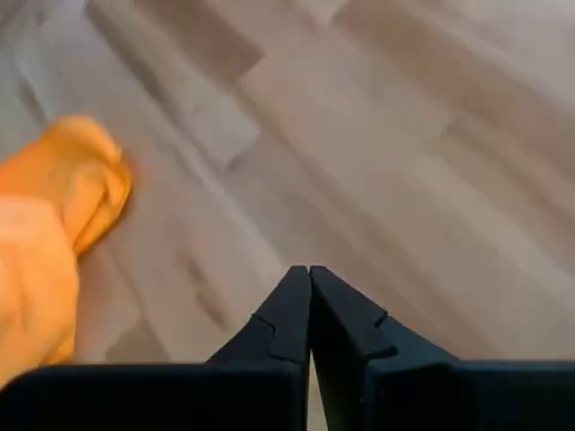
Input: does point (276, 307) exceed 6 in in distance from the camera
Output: no
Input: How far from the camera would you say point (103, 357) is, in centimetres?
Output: around 25.1 cm
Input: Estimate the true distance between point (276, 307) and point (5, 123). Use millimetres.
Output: around 425 mm
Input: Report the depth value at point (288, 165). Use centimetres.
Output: around 24.8 cm
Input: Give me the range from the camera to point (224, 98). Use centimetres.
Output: around 28.5 cm
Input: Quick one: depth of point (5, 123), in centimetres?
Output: around 37.8 cm
